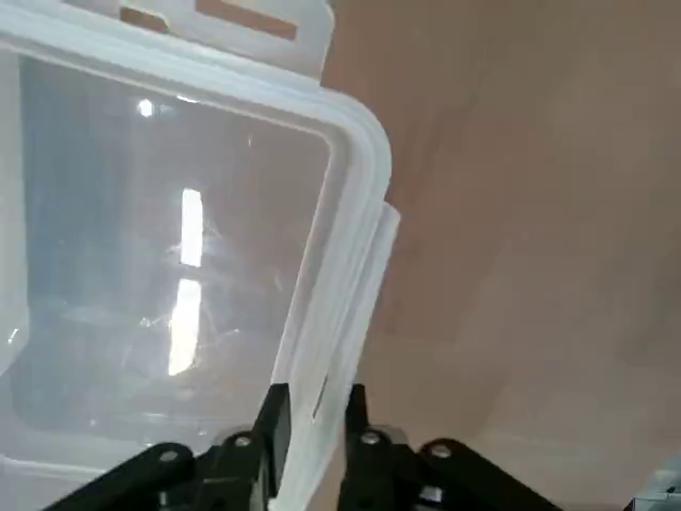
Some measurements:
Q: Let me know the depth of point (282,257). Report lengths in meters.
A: Roughly 0.262 meters
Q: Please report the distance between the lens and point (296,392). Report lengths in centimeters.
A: Roughly 15.0 centimeters
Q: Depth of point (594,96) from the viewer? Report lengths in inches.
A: Roughly 9.4 inches
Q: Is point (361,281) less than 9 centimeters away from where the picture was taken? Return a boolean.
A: False
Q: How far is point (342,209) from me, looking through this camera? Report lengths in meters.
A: Roughly 0.122 meters
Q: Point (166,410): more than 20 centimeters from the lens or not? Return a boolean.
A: True
